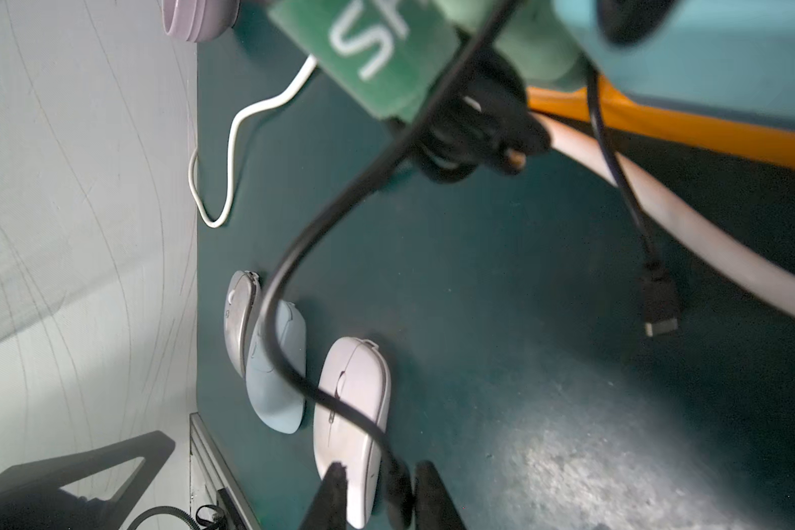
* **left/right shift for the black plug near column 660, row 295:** right by 8.7 centimeters
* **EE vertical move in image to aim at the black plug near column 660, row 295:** up
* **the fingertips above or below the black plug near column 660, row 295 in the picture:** below
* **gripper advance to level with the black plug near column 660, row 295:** 3.1 centimeters
